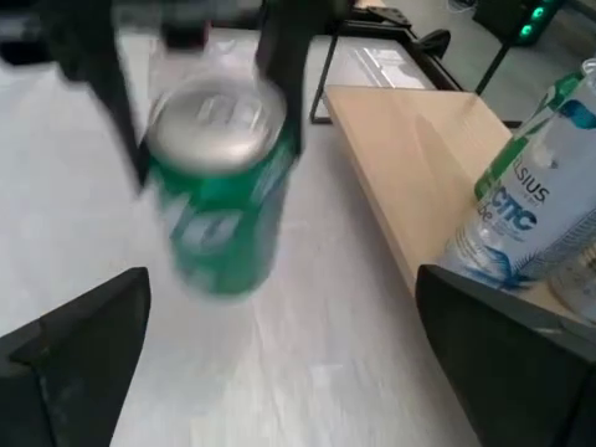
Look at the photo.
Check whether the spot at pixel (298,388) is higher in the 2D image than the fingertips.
no
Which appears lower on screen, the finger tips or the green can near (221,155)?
the finger tips
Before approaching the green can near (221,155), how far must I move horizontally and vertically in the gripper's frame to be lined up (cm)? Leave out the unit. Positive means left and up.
(+2.0, +2.5)
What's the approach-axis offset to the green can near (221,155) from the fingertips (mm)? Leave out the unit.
56
